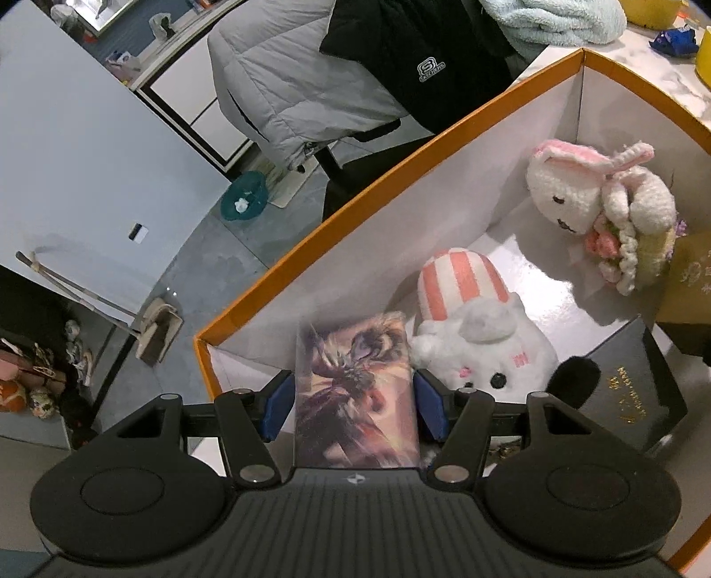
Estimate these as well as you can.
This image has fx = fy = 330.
Does the camera see the point at 173,271 from a shorter distance than the point at 232,348? Yes or no? No.
From this vantage point, how far off is the point at 240,204? No need to be exact. 140 cm.
In the actual world, the point at 292,487 is how far from the point at 268,296? No need to be exact. 10 cm.
